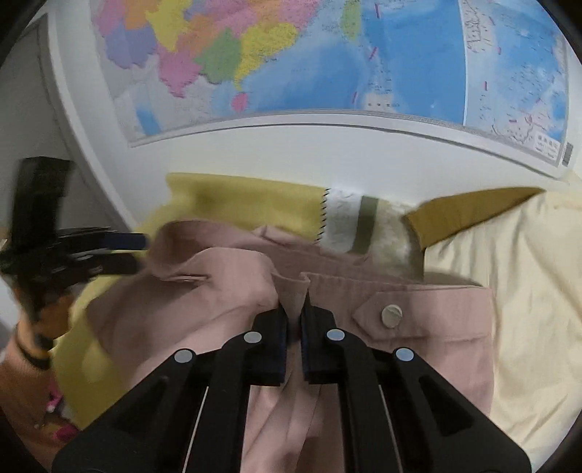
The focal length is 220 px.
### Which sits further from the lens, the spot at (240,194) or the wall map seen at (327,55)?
The spot at (240,194)

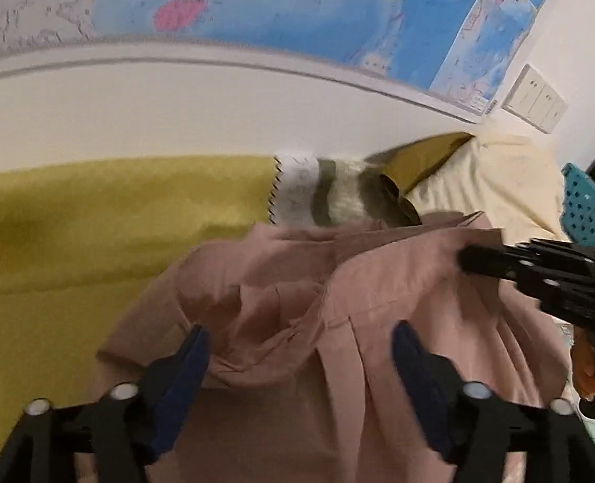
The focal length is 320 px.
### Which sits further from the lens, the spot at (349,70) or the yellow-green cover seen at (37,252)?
The spot at (349,70)

